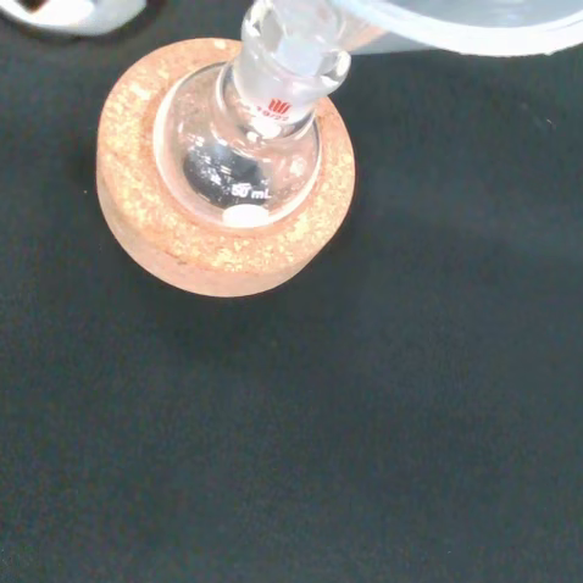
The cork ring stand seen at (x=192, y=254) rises 33 mm from the table.
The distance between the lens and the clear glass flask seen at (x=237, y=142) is 208 mm.
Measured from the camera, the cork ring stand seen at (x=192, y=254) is 218 mm away.
